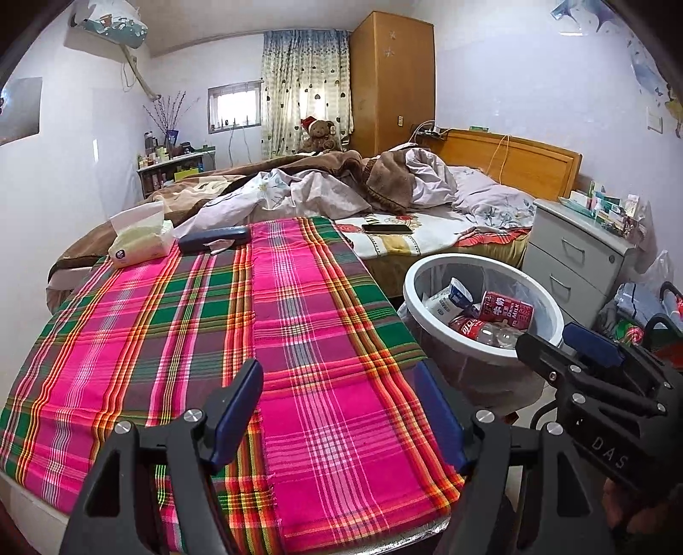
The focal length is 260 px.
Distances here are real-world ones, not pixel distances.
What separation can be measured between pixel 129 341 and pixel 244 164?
2.669m

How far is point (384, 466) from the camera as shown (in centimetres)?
15.0

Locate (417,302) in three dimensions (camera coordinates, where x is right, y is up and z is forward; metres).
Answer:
(0.094, -0.009, 0.299)

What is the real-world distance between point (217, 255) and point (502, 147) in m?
1.538

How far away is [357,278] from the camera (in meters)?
0.353

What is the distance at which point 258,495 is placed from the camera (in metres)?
0.128

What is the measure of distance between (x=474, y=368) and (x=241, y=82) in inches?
117.47

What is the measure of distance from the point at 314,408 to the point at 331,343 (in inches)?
3.03

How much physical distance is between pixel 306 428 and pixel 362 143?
8.064ft

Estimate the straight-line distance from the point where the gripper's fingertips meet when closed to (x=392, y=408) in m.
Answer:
0.091

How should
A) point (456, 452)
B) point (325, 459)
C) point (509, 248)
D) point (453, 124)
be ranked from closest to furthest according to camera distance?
point (456, 452) < point (325, 459) < point (509, 248) < point (453, 124)

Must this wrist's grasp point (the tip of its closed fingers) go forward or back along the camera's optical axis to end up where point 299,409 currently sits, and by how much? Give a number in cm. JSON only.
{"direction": "forward", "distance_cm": 6.0}

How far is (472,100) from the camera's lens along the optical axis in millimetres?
1271

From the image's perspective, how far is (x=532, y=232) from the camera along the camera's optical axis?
0.730 m

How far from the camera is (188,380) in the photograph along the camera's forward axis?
0.681 ft

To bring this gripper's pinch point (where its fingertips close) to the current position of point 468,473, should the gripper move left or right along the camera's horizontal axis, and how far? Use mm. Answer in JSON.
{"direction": "right", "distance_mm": 36}

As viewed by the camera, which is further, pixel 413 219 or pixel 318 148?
pixel 318 148

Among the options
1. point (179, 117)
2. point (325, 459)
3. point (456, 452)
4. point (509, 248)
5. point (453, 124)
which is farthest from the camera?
point (179, 117)

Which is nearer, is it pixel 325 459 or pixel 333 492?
pixel 333 492

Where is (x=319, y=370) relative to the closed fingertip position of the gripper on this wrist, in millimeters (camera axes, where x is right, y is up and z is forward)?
(-15, -31, 93)

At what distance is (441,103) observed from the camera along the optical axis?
1623 millimetres

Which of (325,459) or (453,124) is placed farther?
(453,124)

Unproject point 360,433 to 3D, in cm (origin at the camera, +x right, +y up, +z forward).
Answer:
(1.7, -10.1, 17.4)

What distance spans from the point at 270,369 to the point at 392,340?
121 mm

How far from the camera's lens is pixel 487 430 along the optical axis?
0.205 feet

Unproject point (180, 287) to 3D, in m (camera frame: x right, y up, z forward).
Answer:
(-0.234, 0.012, 0.343)

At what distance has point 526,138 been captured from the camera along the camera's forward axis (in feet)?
3.169
